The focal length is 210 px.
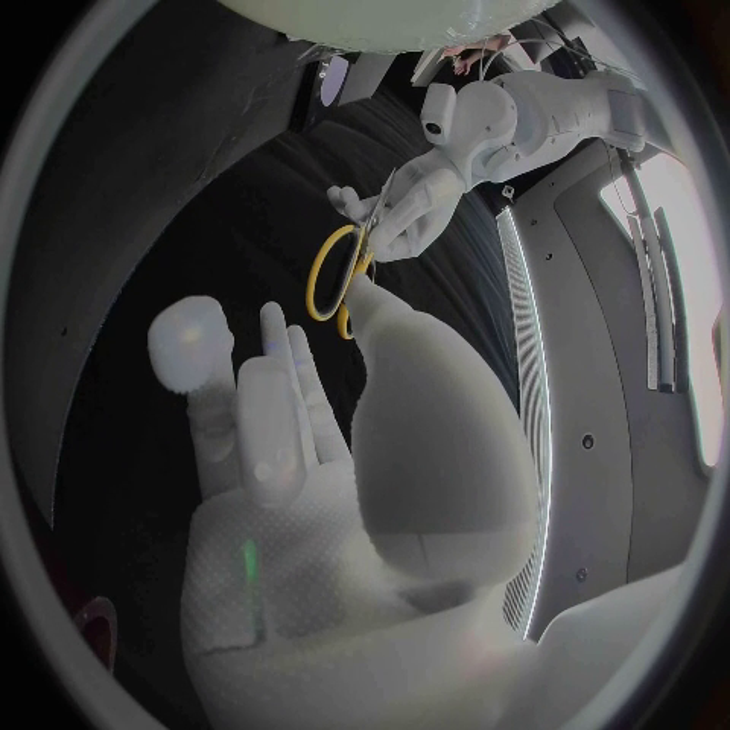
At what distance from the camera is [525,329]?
1371 mm

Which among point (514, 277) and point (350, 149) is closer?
point (350, 149)

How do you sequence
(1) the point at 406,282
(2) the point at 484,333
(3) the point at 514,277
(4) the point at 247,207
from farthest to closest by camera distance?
(3) the point at 514,277 → (2) the point at 484,333 → (1) the point at 406,282 → (4) the point at 247,207

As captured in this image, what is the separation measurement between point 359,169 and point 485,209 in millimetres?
2142

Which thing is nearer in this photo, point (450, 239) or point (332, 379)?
point (332, 379)

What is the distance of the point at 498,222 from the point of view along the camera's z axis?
2.069 m

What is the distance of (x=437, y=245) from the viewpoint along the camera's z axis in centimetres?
99.1

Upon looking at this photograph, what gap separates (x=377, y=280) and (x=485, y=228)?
179.7 centimetres

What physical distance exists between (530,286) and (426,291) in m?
1.479

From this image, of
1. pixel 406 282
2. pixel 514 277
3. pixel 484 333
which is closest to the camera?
pixel 406 282

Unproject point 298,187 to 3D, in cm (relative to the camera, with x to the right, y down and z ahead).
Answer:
(-20.2, -47.2, 57.1)

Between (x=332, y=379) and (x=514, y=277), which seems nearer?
(x=332, y=379)

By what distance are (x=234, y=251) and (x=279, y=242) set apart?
12.4cm

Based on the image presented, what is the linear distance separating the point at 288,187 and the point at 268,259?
0.254m

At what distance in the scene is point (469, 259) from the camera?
119.2cm

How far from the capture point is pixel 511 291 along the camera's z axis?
160.2 centimetres

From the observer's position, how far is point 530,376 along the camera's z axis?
1217 millimetres

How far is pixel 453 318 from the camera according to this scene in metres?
0.906

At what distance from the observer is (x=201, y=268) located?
1.220 ft

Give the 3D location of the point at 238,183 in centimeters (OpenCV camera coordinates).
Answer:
(-35.9, -42.9, 45.1)

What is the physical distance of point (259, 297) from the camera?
0.444m

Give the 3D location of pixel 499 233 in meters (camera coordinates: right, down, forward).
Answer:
(1.746, -1.297, 1.995)

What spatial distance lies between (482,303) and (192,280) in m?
1.420
